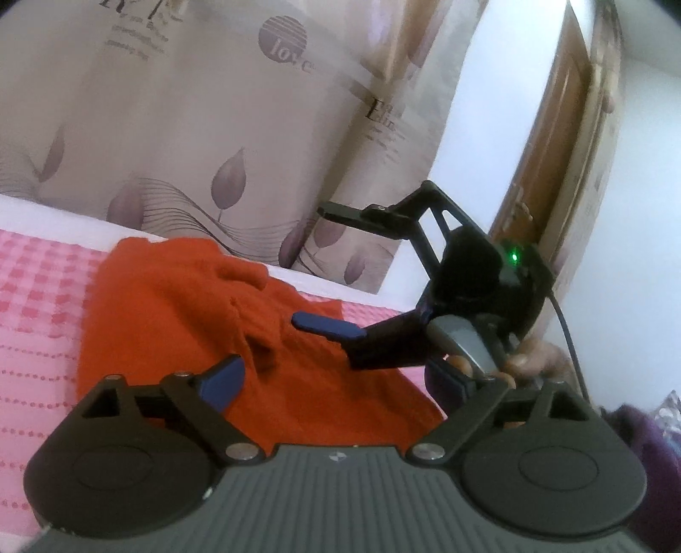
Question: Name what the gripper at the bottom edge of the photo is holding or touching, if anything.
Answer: Nothing clearly held

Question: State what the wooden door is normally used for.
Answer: It is used to close off or give access to a room.

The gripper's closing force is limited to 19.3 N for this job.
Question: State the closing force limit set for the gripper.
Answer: The gripper's closing force limit is 19.3 N.

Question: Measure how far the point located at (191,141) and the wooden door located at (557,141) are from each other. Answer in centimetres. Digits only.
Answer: 132

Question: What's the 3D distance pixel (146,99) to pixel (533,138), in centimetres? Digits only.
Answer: 110

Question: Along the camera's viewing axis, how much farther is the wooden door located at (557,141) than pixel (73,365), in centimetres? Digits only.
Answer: 84

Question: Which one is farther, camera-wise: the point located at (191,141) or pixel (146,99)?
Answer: point located at (191,141)

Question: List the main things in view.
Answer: Orange cloth, bed, curtain, wooden door, handheld gripper, hand

